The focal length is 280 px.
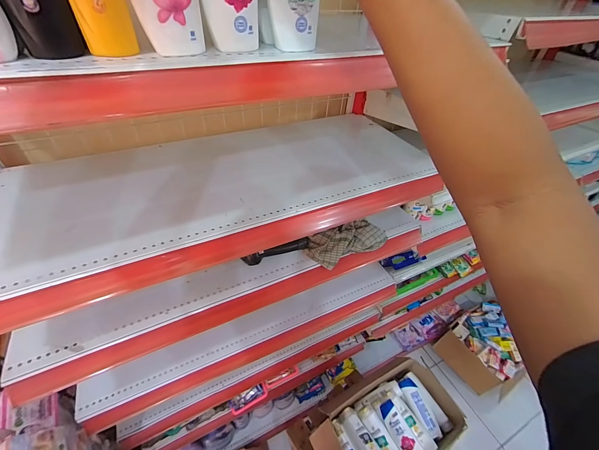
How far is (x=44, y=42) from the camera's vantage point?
243 mm

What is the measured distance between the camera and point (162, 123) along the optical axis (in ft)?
2.08

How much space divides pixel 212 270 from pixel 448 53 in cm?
53.5

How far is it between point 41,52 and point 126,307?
16.69 inches

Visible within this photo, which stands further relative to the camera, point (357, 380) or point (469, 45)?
point (357, 380)

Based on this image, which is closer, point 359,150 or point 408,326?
point 359,150

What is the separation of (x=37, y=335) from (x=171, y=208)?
0.32 meters

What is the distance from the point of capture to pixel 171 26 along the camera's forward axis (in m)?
0.26

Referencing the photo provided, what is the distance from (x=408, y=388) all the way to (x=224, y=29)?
1.06 metres

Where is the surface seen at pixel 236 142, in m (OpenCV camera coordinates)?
(-0.148, -0.194, 0.651)

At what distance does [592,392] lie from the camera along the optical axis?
0.514 ft

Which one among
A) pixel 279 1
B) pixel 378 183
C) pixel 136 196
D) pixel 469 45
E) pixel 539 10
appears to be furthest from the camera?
pixel 539 10

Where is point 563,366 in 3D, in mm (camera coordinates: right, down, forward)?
(159, 85, 166)

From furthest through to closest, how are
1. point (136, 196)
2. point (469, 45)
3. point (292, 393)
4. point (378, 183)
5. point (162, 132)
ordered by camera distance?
1. point (292, 393)
2. point (162, 132)
3. point (378, 183)
4. point (136, 196)
5. point (469, 45)

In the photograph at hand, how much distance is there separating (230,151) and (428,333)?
143.2 cm

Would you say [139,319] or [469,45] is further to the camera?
[139,319]

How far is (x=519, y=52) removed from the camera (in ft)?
3.46

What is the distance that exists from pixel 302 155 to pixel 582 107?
0.69 m

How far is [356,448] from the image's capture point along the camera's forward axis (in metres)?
0.79

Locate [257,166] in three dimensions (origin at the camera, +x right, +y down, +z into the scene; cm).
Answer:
(-8.8, -12.3, 58.0)

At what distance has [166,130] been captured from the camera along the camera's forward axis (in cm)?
64.7

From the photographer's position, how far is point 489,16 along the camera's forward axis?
18.76 inches

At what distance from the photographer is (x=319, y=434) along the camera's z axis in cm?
80.0
